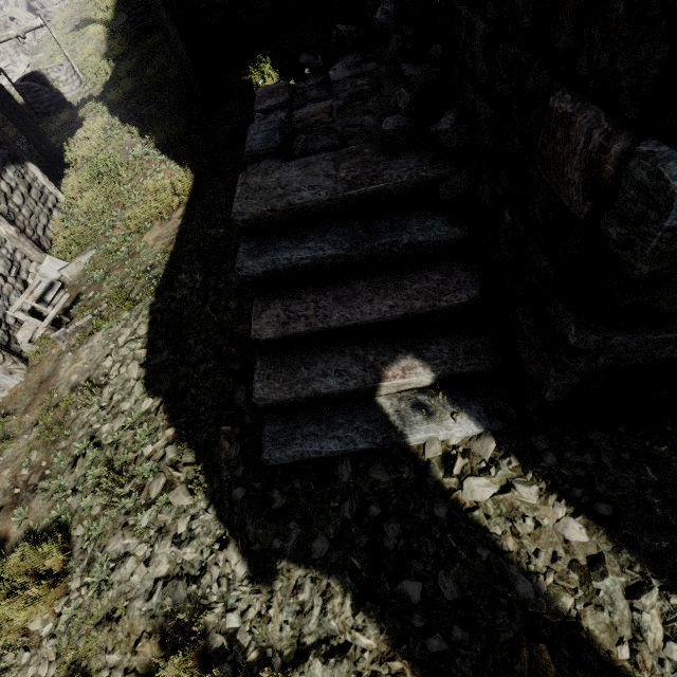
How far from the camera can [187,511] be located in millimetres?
3377

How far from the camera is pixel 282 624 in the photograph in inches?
106

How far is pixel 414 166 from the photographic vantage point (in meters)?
3.30

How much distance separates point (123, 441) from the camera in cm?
401

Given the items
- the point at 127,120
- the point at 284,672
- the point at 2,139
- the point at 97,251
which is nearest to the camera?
the point at 284,672

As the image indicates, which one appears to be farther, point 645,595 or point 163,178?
point 163,178

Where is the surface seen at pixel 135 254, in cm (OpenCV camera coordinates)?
(-350, -145, 585)

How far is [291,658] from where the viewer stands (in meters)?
2.59

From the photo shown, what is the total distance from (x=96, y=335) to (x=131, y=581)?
3.48m

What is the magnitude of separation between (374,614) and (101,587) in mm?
2639

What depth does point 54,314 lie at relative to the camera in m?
5.10

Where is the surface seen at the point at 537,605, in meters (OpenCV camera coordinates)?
(1.41, 1.88, 2.39)

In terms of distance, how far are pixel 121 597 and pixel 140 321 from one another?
3.38m

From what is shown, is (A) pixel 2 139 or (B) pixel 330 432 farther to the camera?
(A) pixel 2 139

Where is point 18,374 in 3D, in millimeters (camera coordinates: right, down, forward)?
(-4789, 546, 5066)

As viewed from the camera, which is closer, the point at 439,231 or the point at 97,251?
the point at 439,231

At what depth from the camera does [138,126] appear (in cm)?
848

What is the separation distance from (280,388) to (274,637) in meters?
1.97

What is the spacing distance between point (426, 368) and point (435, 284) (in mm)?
815

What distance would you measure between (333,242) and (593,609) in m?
3.48

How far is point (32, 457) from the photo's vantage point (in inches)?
167

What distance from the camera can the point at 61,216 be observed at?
7.38 meters

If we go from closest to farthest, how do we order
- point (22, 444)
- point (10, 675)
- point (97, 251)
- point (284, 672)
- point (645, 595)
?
point (645, 595) → point (284, 672) → point (10, 675) → point (22, 444) → point (97, 251)
